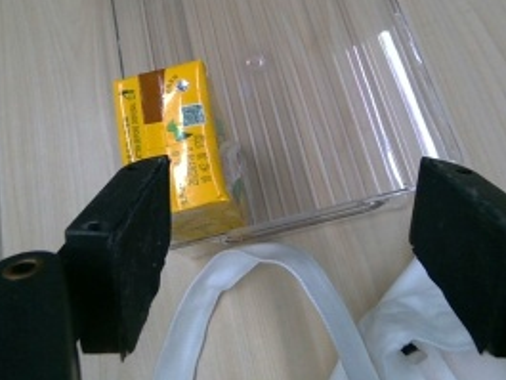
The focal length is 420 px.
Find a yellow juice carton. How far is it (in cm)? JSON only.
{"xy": [168, 125], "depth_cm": 16.8}
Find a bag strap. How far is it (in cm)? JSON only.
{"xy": [235, 262], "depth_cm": 24.2}
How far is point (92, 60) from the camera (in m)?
0.315
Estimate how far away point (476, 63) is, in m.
0.293
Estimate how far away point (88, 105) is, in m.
0.303
